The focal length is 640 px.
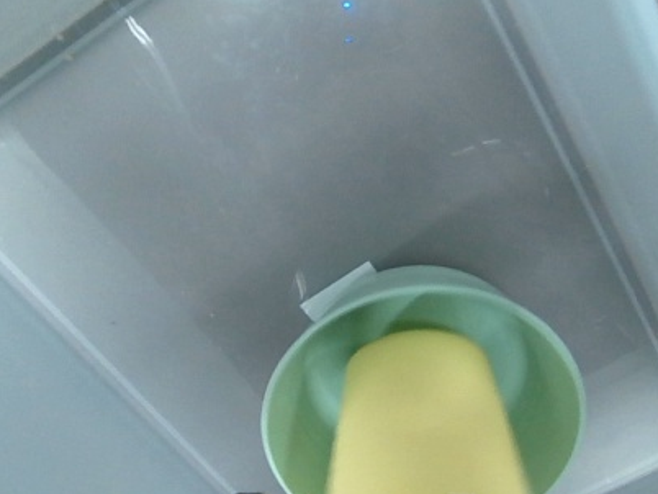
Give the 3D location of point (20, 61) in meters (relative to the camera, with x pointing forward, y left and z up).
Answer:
(0.216, 0.097, 0.059)

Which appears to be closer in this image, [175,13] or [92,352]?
[175,13]

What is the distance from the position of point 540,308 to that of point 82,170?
0.177 metres

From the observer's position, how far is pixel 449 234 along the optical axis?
0.235 m

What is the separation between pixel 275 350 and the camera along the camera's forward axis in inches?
10.12

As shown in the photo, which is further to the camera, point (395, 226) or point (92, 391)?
point (92, 391)

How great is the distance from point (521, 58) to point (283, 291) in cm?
12.0

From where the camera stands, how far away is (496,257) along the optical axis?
23.7cm

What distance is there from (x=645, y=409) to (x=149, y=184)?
0.741ft

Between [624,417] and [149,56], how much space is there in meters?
0.239

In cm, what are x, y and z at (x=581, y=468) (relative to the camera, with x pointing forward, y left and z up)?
(27.7, -11.7, -10.3)

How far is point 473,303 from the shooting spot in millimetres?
238

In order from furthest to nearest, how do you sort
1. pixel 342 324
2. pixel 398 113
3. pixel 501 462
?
pixel 342 324
pixel 398 113
pixel 501 462

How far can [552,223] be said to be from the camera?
231mm

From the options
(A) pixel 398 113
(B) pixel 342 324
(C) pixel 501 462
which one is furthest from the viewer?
(B) pixel 342 324

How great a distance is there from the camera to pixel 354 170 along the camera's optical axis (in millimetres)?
227

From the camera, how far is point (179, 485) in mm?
279

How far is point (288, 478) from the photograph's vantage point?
0.228 meters

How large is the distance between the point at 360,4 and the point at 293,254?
9.0 centimetres

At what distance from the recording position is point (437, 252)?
0.780 feet

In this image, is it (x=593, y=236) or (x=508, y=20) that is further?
(x=593, y=236)

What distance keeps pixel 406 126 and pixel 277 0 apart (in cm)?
5.7

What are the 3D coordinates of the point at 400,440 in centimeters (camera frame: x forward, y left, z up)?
(19.0, -2.2, -6.0)
